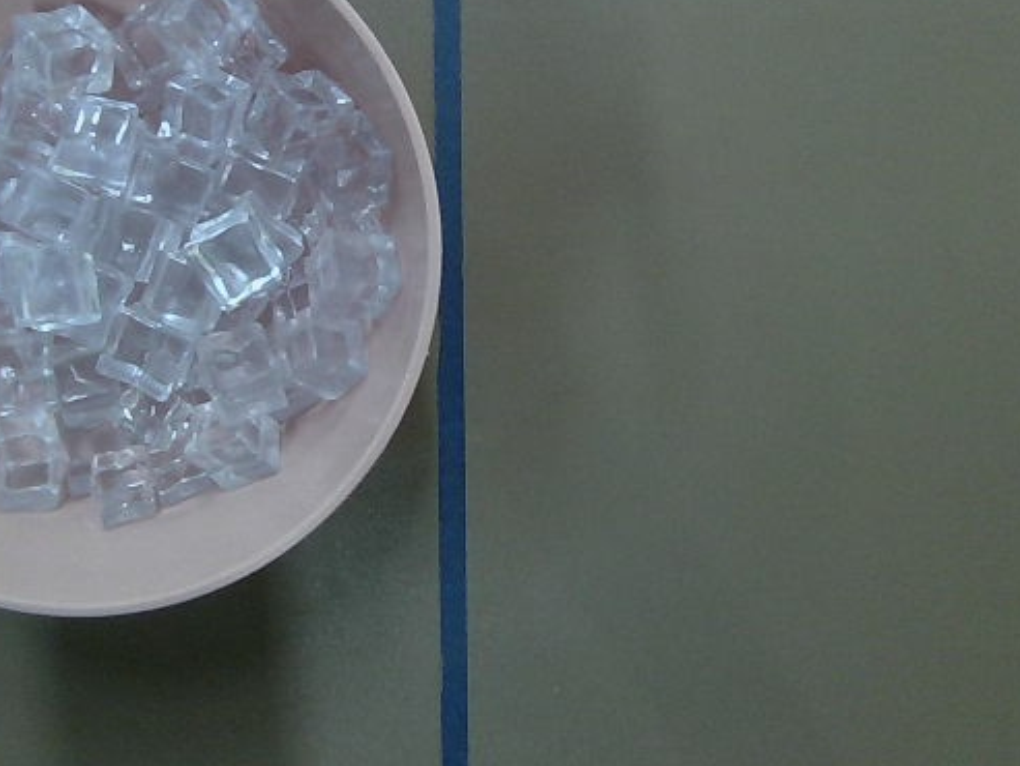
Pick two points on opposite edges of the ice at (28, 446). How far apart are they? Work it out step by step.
Actual span ≈ 3.2 cm
Opposite edges: (28, 410), (28, 510)
Span in pixels = 510 − 410 = 100 px
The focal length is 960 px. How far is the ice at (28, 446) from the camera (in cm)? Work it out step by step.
Distance from the camera = focal length × actual span / span in pixels = 960 × 3.2 / 100 = 30.7 cm
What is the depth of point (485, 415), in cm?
35.6
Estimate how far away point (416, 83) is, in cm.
35.4
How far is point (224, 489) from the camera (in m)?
0.317
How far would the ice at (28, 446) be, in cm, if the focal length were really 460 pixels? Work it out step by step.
Distance from the camera = focal length × actual span / span in pixels = 460 × 3.2 / 100 = 14.7 cm
